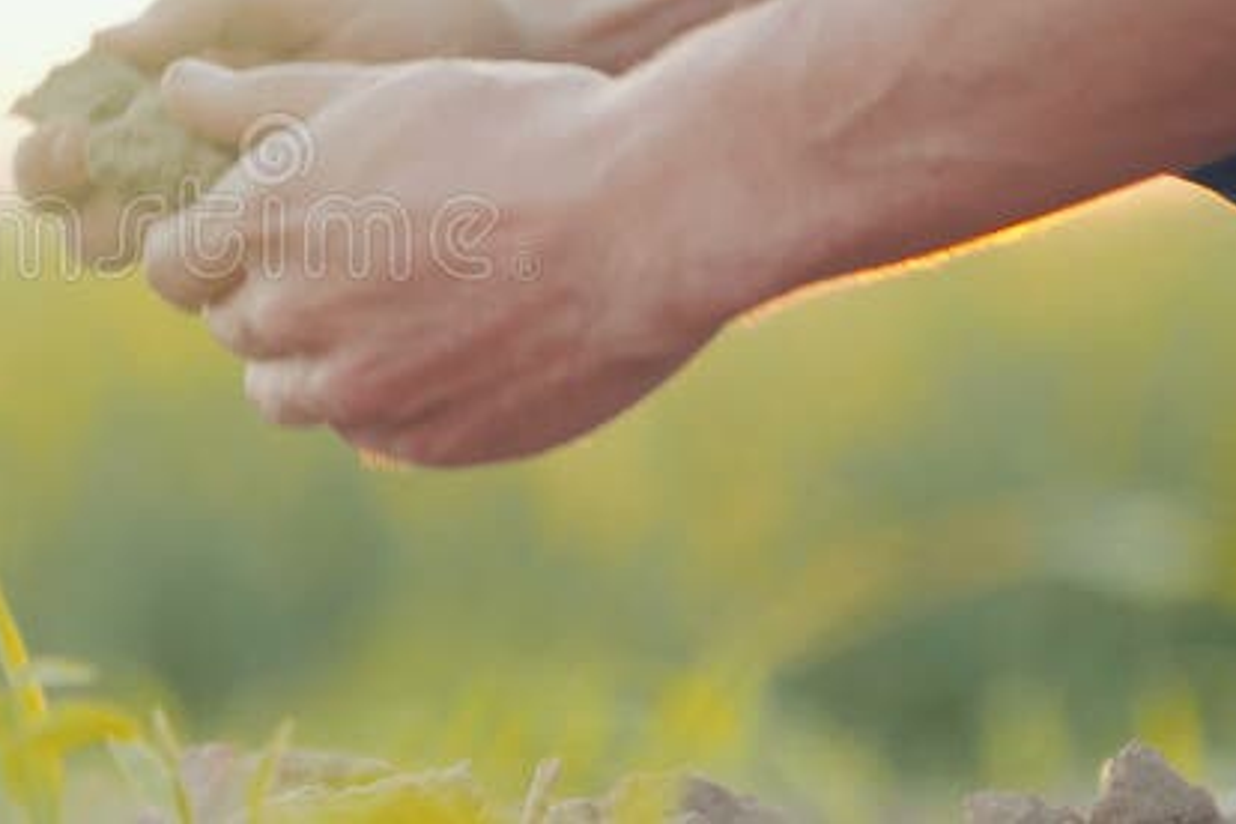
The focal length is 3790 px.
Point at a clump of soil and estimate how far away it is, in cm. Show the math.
Position in the image: (126, 132)
Edge pixels: (49, 76), (204, 189)
Apparent size = √((204 − 49)² + (189 − 76)²) = 192 px
Actual size ≈ 5.5 cm
Distance = focal length × actual size ÷ apparent size = 3790 × 5.5 ÷ 192 = 108.6 cm
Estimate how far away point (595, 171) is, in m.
0.88
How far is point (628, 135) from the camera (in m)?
0.88
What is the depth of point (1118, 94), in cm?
79.6
